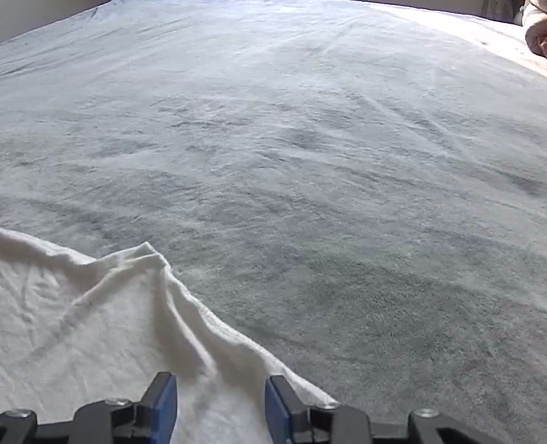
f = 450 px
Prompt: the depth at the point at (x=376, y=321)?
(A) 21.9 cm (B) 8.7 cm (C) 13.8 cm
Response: (A) 21.9 cm

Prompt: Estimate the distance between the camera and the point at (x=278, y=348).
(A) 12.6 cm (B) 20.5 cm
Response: (B) 20.5 cm

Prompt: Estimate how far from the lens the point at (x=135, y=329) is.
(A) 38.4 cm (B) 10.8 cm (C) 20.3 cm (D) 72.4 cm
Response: (C) 20.3 cm

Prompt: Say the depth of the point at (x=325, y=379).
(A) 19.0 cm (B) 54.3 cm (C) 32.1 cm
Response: (A) 19.0 cm

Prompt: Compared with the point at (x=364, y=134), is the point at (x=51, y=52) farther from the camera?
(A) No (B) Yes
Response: (B) Yes

